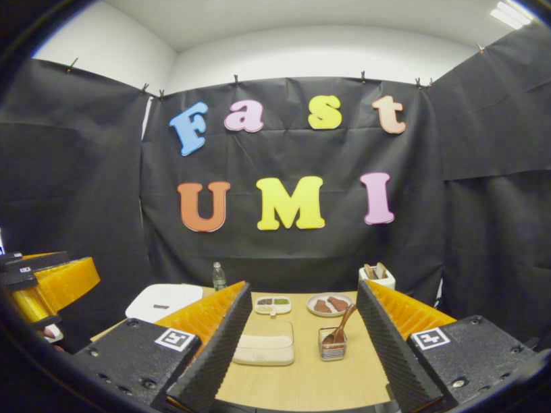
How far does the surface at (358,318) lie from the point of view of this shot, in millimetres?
699 millimetres

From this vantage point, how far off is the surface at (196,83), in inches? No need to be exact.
53 inches

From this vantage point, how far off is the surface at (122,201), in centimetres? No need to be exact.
101 centimetres

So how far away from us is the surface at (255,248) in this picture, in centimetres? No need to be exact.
114 centimetres

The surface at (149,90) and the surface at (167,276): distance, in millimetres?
1405 millimetres

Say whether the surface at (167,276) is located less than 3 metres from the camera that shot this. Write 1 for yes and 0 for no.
1

